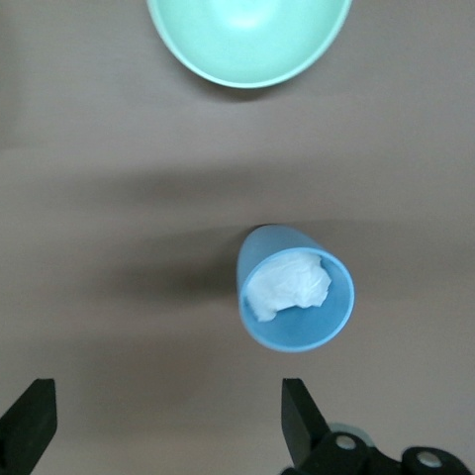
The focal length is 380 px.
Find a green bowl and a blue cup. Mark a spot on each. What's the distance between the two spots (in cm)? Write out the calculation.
Green bowl: at (240, 44), depth ~ 29.9 cm
Blue cup: at (297, 329), depth ~ 29.8 cm
Offset in the image plane ~ 22.7 cm
Depth offset = 29.9 - 29.8 = 0.1 cm
Straight-line distance = sqrt(offset in the image plane**2 + depth offset**2) = sqrt(22.7**2 + 0.1**2) = 22.7 cm
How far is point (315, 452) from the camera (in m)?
0.10
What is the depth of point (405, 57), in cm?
31.2
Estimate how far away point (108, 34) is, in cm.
30.7
